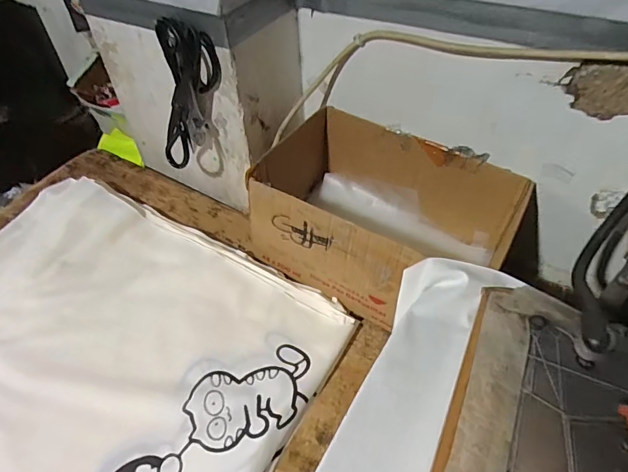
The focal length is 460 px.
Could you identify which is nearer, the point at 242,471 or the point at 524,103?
the point at 242,471

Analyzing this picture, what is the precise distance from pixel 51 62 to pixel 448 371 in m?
1.190

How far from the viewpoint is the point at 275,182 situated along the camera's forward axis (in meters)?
0.753

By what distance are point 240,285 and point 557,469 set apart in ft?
1.608

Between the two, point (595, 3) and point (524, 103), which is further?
point (524, 103)

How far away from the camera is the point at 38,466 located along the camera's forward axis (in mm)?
580

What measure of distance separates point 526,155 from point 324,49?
356 mm

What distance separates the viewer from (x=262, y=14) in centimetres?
65.8

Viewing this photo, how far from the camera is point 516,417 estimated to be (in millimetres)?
407

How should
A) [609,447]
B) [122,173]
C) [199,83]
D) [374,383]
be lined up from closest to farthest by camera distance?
[609,447] → [374,383] → [199,83] → [122,173]

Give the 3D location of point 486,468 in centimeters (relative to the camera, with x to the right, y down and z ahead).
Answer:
(14.3, 19.3, 37.9)

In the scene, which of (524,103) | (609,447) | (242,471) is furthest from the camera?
(524,103)

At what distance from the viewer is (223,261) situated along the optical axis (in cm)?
74.7

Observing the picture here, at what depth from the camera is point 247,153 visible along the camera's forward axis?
2.511ft

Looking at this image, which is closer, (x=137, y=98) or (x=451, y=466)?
(x=451, y=466)

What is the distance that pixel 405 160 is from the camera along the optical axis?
2.549 feet

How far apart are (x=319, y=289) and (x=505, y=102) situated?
1.281 ft

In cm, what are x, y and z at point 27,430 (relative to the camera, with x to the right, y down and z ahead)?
(-37.6, 25.5, 59.9)

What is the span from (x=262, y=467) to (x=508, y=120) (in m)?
0.574

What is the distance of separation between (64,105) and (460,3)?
1.069 m

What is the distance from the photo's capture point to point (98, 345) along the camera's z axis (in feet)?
2.182

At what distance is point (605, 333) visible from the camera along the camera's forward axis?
430 mm

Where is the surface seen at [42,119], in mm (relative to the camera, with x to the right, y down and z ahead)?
(-701, -300, 1180)
